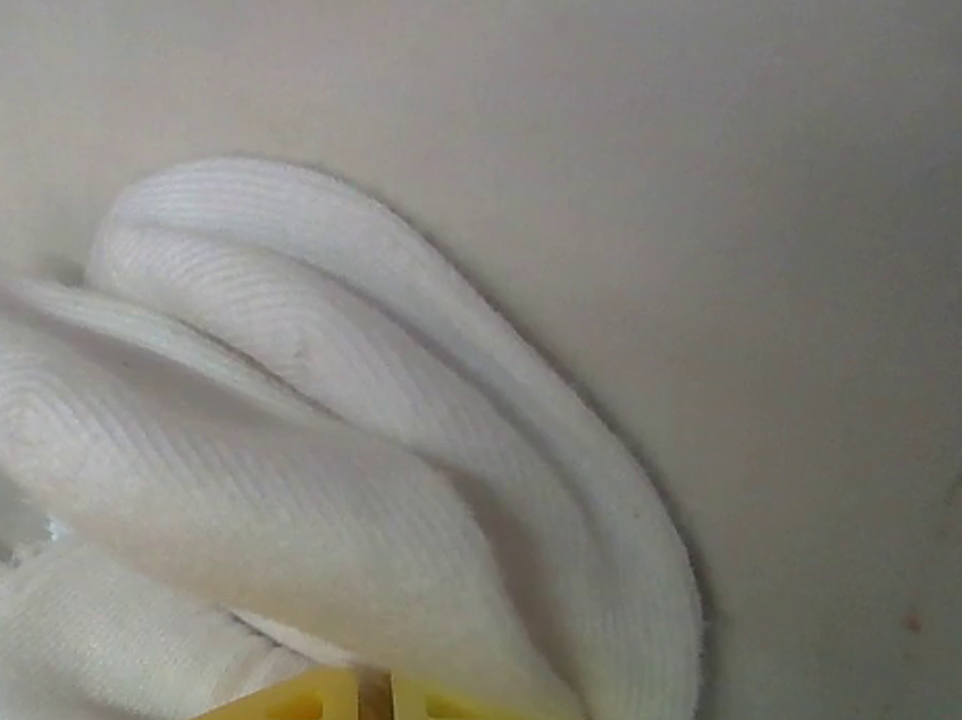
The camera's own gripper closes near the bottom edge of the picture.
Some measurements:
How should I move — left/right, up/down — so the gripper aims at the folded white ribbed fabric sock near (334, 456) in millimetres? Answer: Left by 4 millimeters / up by 38 millimeters
